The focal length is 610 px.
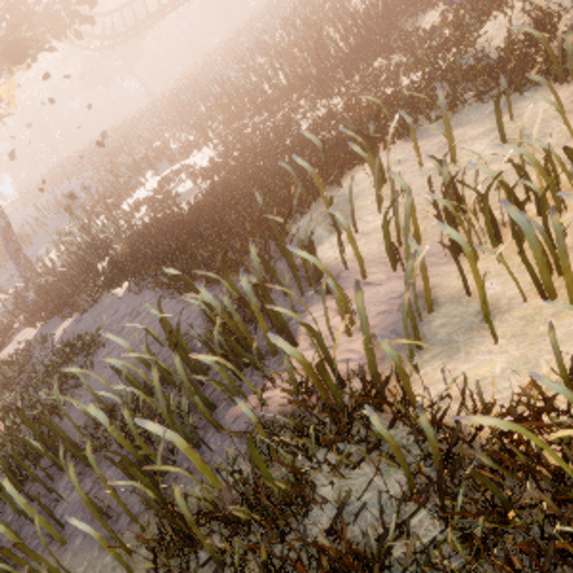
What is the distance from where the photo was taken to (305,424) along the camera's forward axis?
16.9ft

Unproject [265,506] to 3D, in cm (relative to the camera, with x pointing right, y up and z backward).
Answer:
(-17, -162, -438)

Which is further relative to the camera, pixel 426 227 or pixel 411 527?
pixel 426 227

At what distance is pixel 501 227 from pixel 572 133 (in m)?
1.47

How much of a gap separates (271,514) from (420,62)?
1217cm

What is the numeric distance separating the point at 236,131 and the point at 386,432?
1744 cm

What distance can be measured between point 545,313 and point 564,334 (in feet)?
1.38

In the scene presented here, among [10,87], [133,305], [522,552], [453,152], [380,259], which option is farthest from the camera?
[10,87]

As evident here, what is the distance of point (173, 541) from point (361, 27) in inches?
763

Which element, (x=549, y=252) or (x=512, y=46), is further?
(x=512, y=46)

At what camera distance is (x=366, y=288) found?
760 cm

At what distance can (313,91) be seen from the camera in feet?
60.3

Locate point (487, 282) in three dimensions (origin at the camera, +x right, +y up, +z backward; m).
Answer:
(1.94, -0.01, -6.75)

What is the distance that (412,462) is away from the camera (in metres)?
4.59

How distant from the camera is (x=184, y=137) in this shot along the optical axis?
87.1 ft

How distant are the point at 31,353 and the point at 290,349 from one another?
11.7 meters

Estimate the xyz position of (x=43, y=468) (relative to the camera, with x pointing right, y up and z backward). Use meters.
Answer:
(-3.25, -2.44, -7.53)

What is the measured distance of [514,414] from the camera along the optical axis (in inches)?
163

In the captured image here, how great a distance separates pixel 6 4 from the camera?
657 inches

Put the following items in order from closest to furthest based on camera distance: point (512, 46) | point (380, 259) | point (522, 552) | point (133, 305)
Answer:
point (522, 552)
point (380, 259)
point (512, 46)
point (133, 305)

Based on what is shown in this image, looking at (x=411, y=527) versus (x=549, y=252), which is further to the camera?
(x=549, y=252)

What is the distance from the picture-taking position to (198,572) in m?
4.44

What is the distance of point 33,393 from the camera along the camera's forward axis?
38.7 feet
